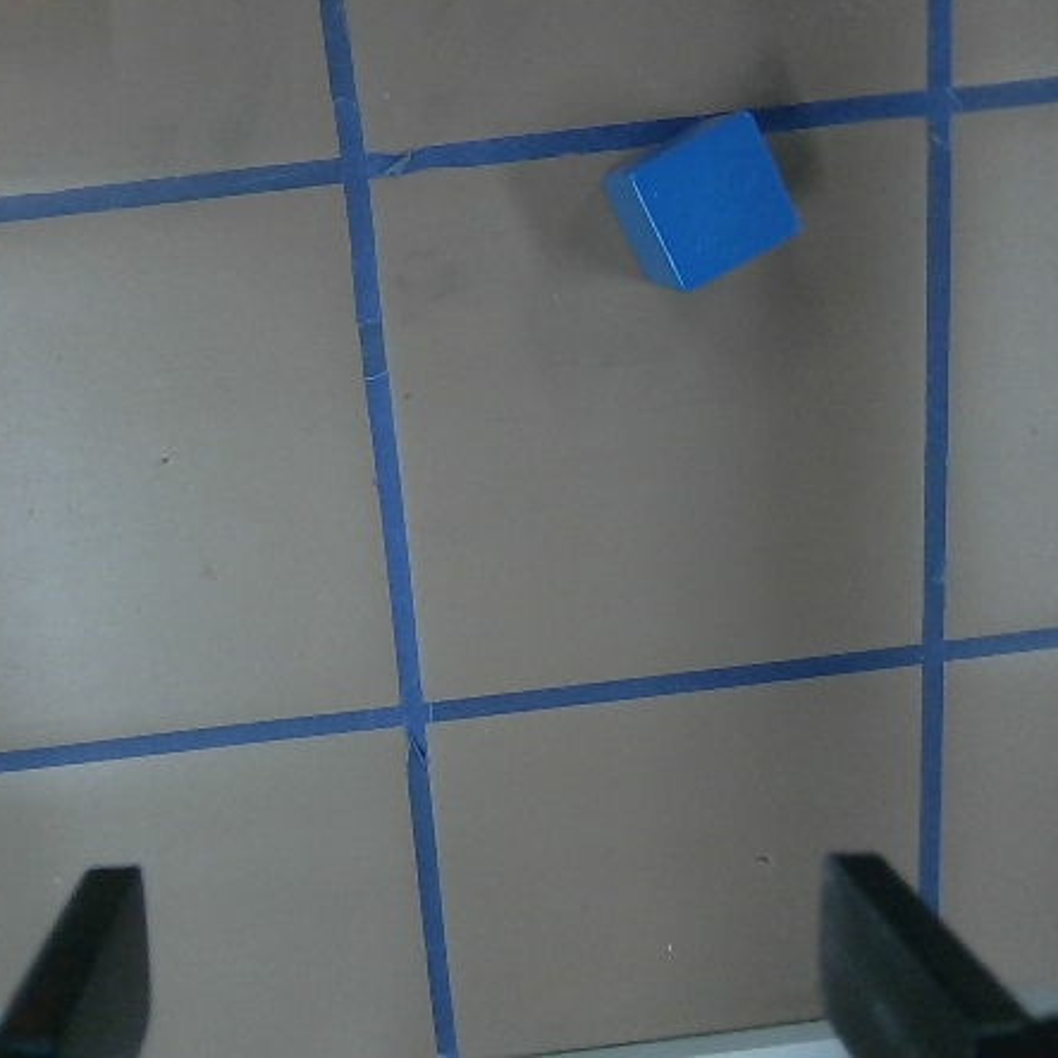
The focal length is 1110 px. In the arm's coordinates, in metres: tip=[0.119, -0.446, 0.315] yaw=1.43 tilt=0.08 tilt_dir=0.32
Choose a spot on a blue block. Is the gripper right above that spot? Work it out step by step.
Blue block: at (705, 204)
Where the gripper would land: (400, 493)
Error right in the picture ≈ 0.112 m
Error up in the picture ≈ 0.114 m
Picture right, in the arm's axes = (cos(yaw), sin(yaw)) = (cos(1.43), sin(1.43)) = (0.140, 0.990)
Picture up, in the arm's axes = (-sin(yaw), cos(yaw)) = (-0.990, 0.140)
Move = error right · picture right + error up · picture up = 0.112 · (0.140, 0.990) + 0.114 · (-0.990, 0.140) = (-0.097, 0.127) m
Goal = tip + move = (0.119, -0.446) + (-0.097, 0.127) = (0.022, -0.319) m
Distance to move = √((-0.097)² + 0.127²) = 0.160 m
Lined up (within 0.02 m)? 0.160 ≥ 0.02, so no
